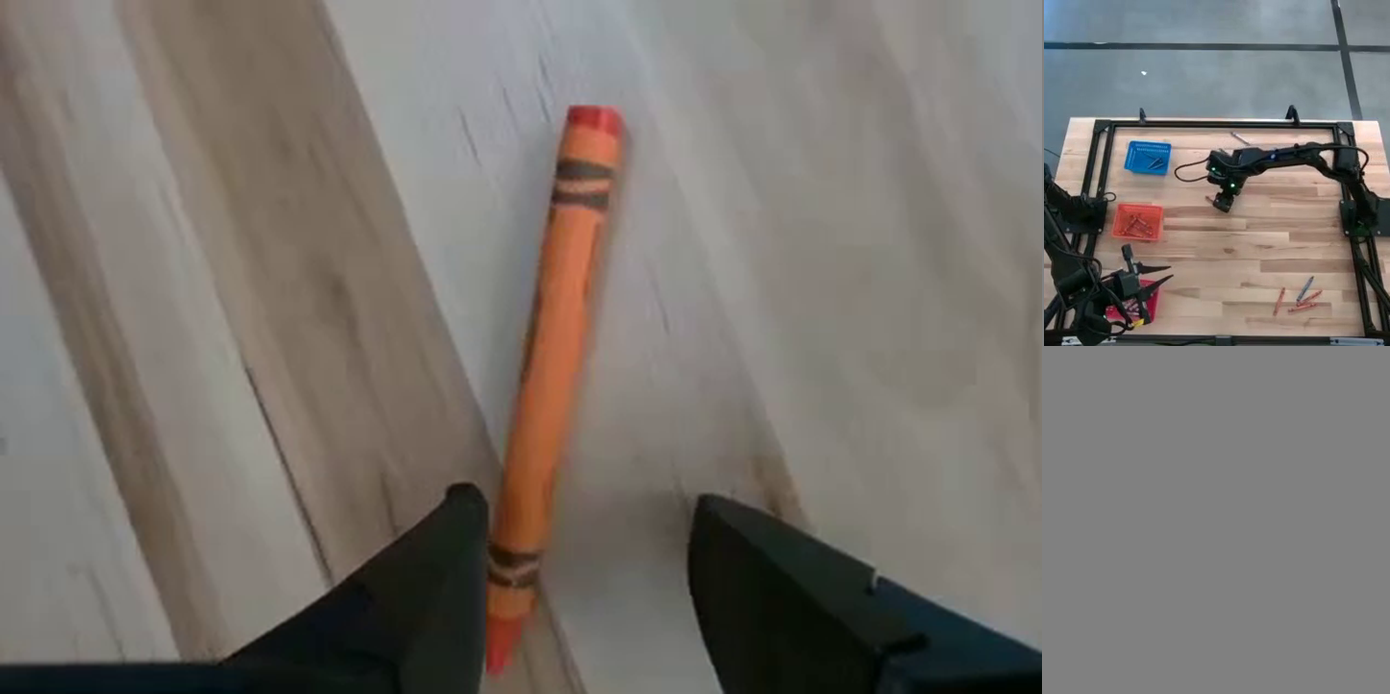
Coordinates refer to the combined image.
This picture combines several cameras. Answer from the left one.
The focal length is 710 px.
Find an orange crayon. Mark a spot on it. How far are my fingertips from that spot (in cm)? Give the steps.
Where the fingertips would meet: at (603, 514), depth ≈ 10.9 cm
Orange crayon: at (548, 373), depth ≈ 10.7 cm
Ahead = object depth − fingertip depth = 10.7 − 10.9 = -0.2 cm
Right of the fingertips ≈ -0.8 cm
Down from the fingertips ≈ -2.2 cm
Total distance = √(ahead² + right² + down²) = √((-0.2)² + (-0.8)² + (-2.2)²) = 2.3 cm
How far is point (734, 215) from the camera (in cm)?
10.2
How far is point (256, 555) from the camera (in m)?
0.14
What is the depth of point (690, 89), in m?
0.10
